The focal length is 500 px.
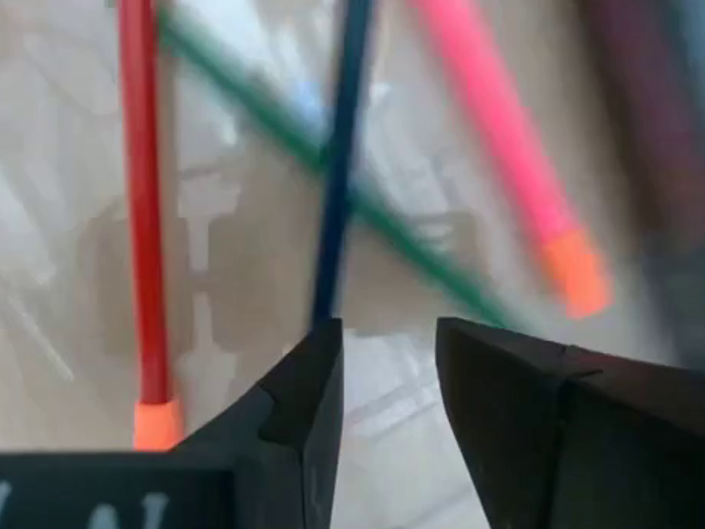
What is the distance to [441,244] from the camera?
0.137 meters

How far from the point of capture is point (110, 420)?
0.447 feet

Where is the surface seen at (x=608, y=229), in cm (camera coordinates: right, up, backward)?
(7.3, 1.0, -14.4)

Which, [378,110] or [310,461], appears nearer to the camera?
[310,461]

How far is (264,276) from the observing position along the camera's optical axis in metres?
0.134

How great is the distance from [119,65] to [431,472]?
0.459 feet

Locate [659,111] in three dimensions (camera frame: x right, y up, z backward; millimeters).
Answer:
(80, 40, -131)

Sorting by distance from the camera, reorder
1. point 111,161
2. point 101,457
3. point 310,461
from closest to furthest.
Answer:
point 101,457, point 310,461, point 111,161

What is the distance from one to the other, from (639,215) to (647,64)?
4.0cm

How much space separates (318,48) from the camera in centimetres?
12.4

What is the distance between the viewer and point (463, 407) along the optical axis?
90mm

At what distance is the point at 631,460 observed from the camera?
49 millimetres

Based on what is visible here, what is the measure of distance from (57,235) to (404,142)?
91 mm

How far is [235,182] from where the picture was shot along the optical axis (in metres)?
0.128

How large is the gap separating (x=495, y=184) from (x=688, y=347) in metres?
0.079

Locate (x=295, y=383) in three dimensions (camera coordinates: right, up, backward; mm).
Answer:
(-8, -18, -75)

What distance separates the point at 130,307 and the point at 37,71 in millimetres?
61

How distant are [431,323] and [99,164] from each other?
96mm

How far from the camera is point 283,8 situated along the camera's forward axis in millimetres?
121

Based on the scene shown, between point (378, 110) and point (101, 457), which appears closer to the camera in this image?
point (101, 457)

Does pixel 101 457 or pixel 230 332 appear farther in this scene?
pixel 230 332

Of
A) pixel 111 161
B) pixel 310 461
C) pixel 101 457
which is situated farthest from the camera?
pixel 111 161

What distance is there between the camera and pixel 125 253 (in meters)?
0.128
